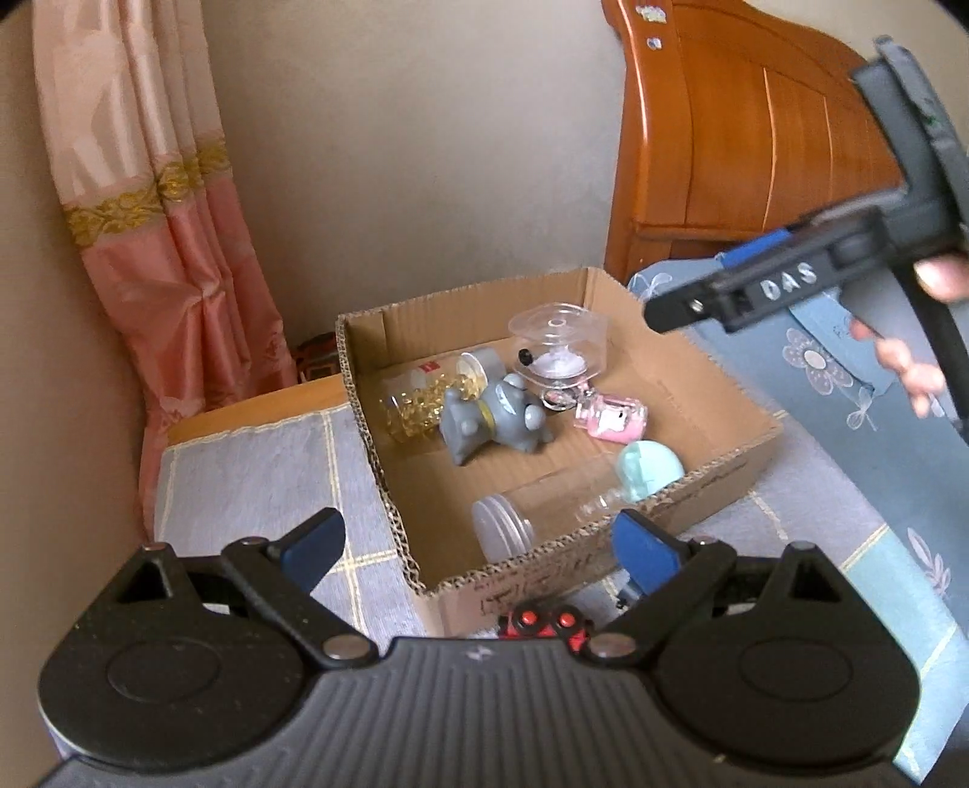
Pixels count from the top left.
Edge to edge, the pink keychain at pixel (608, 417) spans 3 cm.
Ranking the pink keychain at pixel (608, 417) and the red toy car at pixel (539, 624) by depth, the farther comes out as the pink keychain.
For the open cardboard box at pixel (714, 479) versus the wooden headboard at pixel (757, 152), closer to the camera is the open cardboard box.
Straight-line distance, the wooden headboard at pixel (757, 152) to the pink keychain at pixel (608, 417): 83 cm.
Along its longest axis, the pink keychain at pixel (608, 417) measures 5 cm.
